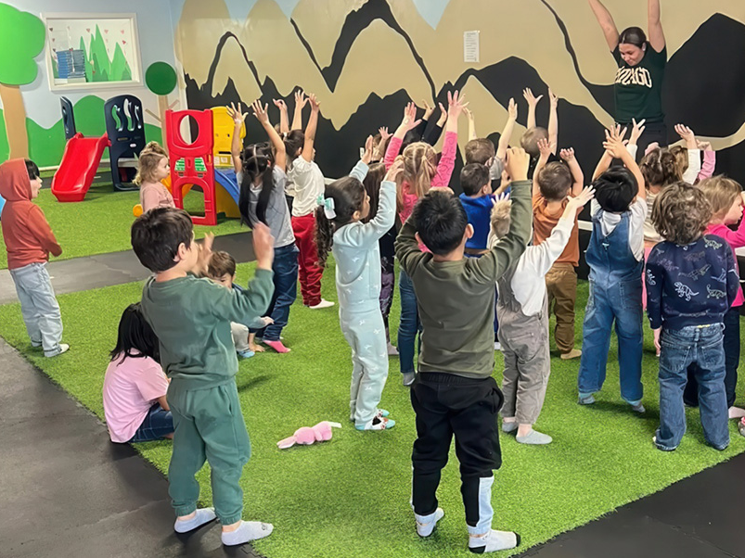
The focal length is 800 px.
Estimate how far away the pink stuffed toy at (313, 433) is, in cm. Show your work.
Edge pixels: (277, 442), (340, 427)
Actual span: about 30.8 cm
Span in pixels = sqrt((340 - 277)^2 + (442 - 427)^2) = 65 px
Depth = focal length * actual span / span in pixels = 800 * 30.8 / 65 = 379.1 cm
